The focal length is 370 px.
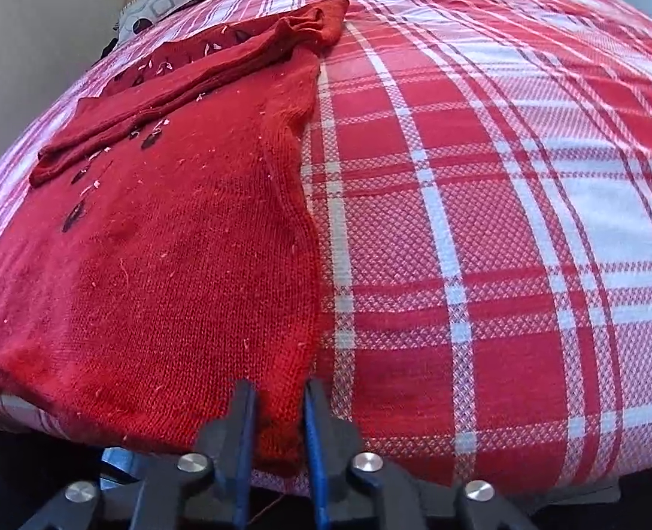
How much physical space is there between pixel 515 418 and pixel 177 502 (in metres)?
0.098

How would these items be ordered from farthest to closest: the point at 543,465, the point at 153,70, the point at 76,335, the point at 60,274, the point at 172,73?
1. the point at 153,70
2. the point at 172,73
3. the point at 60,274
4. the point at 76,335
5. the point at 543,465

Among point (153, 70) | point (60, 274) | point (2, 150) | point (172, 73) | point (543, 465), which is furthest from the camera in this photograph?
point (2, 150)

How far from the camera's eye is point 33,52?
1.339 m

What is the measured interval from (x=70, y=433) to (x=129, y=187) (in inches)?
6.36

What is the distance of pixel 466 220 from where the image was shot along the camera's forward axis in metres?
0.138

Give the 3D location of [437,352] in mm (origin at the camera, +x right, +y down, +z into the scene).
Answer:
(38, 28, 115)

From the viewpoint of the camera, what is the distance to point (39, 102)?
1.429 m

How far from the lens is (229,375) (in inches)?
4.84

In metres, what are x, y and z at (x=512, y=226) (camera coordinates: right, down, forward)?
(0.074, -0.016, 0.131)

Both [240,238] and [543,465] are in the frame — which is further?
[240,238]

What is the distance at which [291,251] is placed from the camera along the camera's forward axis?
144 mm

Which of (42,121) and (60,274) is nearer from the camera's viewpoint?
(60,274)

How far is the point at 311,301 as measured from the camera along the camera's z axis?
132 millimetres

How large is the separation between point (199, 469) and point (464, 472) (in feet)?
0.264

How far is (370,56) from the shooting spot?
251mm

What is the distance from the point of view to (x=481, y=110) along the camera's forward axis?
171mm

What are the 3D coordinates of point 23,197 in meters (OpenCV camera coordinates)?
(-0.389, -0.099, 0.354)

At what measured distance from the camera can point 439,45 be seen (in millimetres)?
241

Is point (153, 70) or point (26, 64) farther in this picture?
point (26, 64)

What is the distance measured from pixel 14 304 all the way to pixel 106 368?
142mm

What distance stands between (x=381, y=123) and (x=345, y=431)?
0.502 ft
